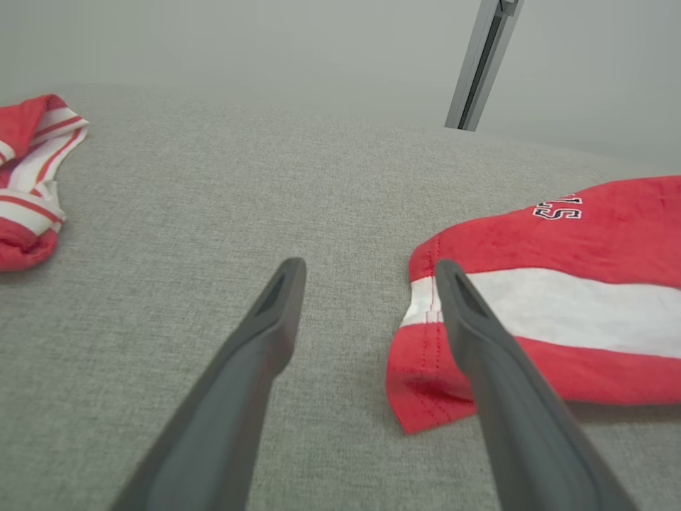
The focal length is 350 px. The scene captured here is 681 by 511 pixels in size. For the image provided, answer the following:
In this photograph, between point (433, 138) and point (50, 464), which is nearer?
point (50, 464)

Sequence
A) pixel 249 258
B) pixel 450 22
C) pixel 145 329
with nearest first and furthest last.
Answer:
pixel 145 329 < pixel 249 258 < pixel 450 22

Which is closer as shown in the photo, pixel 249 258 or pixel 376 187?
pixel 249 258

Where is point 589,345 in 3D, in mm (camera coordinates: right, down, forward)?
(107, 39, 137)

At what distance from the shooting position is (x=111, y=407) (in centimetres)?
14.1

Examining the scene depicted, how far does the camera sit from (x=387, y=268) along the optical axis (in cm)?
19.9

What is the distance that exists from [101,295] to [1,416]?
0.191 ft

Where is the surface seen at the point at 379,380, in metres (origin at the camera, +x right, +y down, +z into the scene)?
(0.017, 0.055, 0.154)

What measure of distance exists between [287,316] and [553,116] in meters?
0.797

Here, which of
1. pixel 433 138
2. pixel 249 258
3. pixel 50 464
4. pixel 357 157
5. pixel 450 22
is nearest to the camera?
pixel 50 464

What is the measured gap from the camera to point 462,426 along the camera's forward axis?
14.2cm

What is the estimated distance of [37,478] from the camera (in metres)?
0.124

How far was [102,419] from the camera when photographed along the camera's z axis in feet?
0.453

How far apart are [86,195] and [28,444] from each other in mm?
152

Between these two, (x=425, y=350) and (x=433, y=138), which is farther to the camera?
(x=433, y=138)

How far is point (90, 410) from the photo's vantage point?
14.0 centimetres

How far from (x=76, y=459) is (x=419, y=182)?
0.817 ft

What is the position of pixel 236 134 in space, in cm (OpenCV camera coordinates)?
(-9.1, -10.6, 31.3)

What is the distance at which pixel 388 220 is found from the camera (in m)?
0.232

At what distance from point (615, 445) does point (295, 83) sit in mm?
699

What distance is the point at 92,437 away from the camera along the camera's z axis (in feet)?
0.440

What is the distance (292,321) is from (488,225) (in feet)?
0.437

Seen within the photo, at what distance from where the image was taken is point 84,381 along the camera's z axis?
0.483ft
